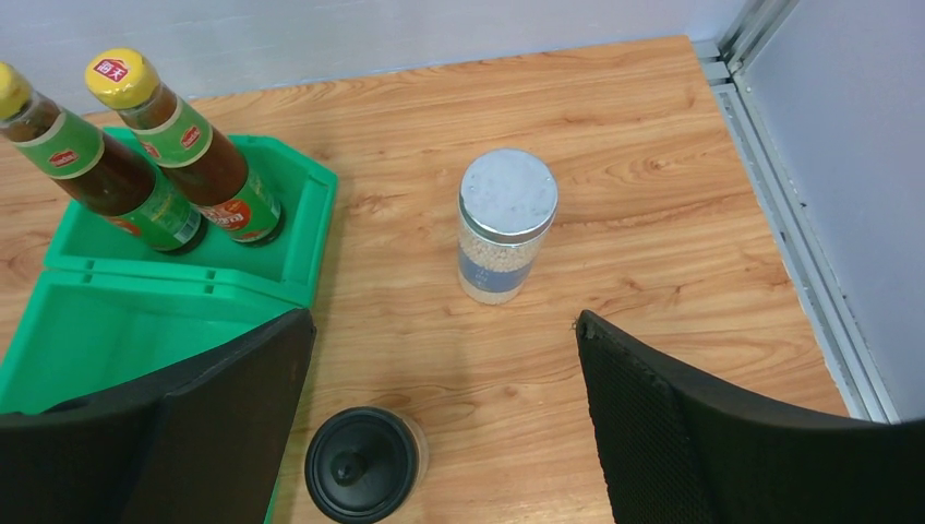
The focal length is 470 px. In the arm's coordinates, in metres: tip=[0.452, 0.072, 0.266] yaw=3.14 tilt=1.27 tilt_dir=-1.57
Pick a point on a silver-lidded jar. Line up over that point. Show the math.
Silver-lidded jar: pixel (508, 190)
Spot straight below the gripper: (456, 404)
Gap right in the image ≈ 0.033 m
Gap up in the image ≈ 0.102 m
Image right, in the arm's axes = (cos(yaw), sin(yaw)) = (cos(3.14), sin(3.14)) = (-1.000, 0.002)
Image up, in the arm's axes = (-sin(yaw), cos(yaw)) = (-0.002, -1.000)
Move = gap right × image right + gap up × image up = 0.033 × (-1.000, 0.002) + 0.102 × (-0.002, -1.000) = (-0.033, -0.102) m
Goal = tip + move = (0.452, 0.072) + (-0.033, -0.102) = (0.419, -0.030) m
Distance to move = √((-0.033)² + (-0.102)²) = 0.107 m
Already lined up (within 0.02 m)? 0.107 ≥ 0.02, so no
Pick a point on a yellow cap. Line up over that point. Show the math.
Yellow cap: pixel (120, 75)
Spot straight below the gripper: (456, 404)
Gap right in the image ≈ -0.174 m
Gap up in the image ≈ 0.144 m
Image right, in the arm's axes = (cos(yaw), sin(yaw)) = (cos(3.14), sin(3.14)) = (-1.000, 0.002)
Image up, in the arm's axes = (-sin(yaw), cos(yaw)) = (-0.002, -1.000)
Move = gap right × image right + gap up × image up = -0.174 × (-1.000, 0.002) + 0.144 × (-0.002, -1.000) = (0.174, -0.144) m
Goal = tip + move = (0.452, 0.072) + (0.174, -0.144) = (0.626, -0.072) m
Distance to move = √(0.174² + (-0.144)²) = 0.226 m
Already lined up (within 0.02 m)? 0.226 ≥ 0.02, so no
